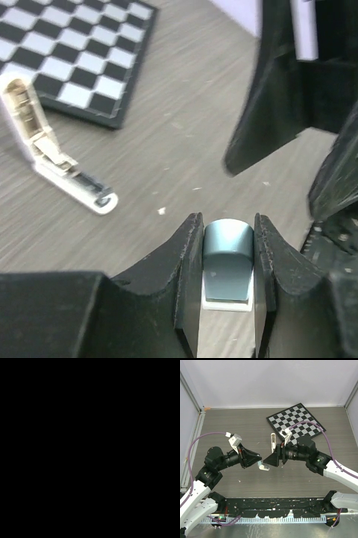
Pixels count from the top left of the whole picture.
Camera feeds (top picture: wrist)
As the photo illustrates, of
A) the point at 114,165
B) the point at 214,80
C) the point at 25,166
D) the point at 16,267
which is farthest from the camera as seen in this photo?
the point at 214,80

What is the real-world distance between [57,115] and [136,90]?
0.13m

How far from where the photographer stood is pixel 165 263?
87 millimetres

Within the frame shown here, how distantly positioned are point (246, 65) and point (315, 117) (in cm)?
49.7

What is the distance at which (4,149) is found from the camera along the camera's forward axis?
16.23 inches

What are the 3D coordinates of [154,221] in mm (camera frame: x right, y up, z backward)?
(-30, -54, -420)

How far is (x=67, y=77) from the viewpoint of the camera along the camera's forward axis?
47.1cm

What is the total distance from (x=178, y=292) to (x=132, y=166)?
15.09 inches

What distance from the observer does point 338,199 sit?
0.472 feet

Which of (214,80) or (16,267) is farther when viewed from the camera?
(214,80)

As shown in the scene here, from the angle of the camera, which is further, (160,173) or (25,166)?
(160,173)

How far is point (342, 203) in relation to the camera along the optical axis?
0.15 metres

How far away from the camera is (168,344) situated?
6.7 cm

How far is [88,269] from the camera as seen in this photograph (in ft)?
1.21

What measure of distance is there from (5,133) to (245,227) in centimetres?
38.2

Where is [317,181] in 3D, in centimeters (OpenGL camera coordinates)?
(6.4, -0.1, -14.1)

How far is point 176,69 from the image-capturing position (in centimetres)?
58.6
